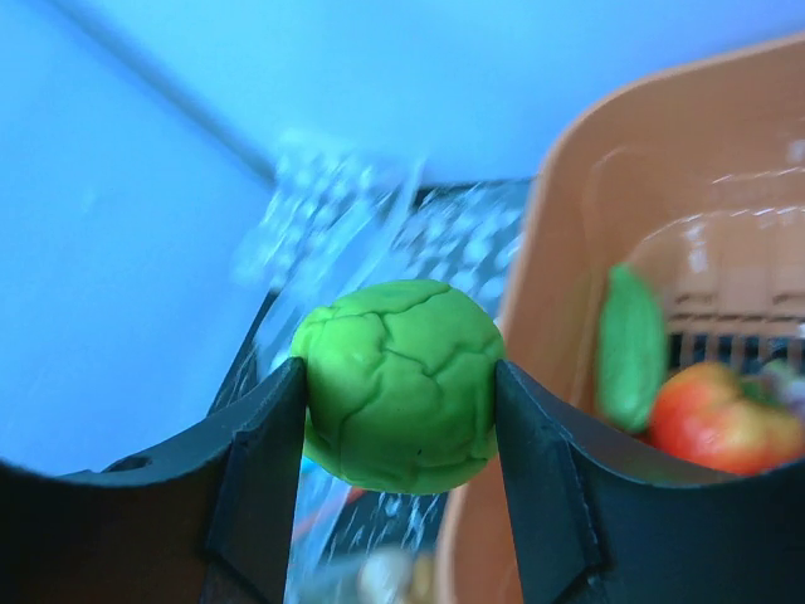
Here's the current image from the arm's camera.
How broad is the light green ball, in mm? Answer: 50
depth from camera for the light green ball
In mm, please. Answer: 125
